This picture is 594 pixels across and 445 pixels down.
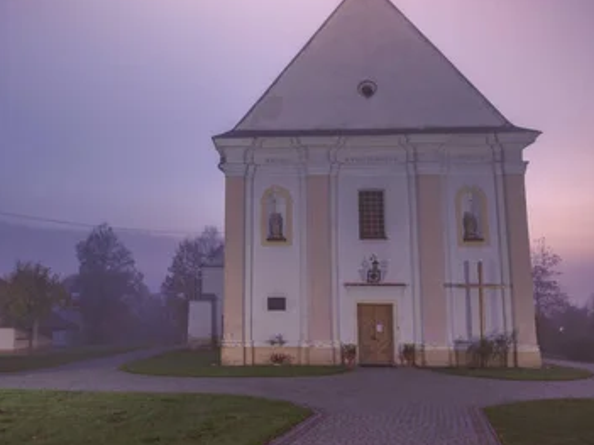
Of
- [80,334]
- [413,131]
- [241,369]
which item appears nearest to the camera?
[241,369]

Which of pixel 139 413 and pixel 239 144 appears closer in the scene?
pixel 139 413

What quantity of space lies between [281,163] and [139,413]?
597 inches

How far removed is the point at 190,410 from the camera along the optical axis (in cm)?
1044

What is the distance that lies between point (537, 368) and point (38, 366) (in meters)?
21.3

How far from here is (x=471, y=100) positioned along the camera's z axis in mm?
24376

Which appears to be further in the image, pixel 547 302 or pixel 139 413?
pixel 547 302

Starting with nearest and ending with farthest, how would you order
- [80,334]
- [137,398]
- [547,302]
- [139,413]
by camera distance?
[139,413]
[137,398]
[547,302]
[80,334]

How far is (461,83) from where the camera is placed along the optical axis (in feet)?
80.9

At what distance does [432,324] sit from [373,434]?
1369 cm

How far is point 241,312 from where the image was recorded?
21.8 m

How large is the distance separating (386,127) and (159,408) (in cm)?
1692

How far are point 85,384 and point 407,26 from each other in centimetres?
2047

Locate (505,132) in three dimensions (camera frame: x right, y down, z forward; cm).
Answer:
(833, -359, 2310)

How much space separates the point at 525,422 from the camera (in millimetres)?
10147

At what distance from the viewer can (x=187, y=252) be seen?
7737 centimetres

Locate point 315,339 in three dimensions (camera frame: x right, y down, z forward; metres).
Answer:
(0.71, 4.74, 21.77)

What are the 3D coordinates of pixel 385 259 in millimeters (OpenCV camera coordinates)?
(3568, 1567, 22721)

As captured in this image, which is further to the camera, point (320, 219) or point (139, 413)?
point (320, 219)

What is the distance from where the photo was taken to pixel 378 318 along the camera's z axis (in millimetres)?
22367

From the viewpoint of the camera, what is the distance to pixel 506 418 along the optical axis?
34.3 feet

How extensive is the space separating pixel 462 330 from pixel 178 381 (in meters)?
11.7

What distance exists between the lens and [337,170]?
2350cm
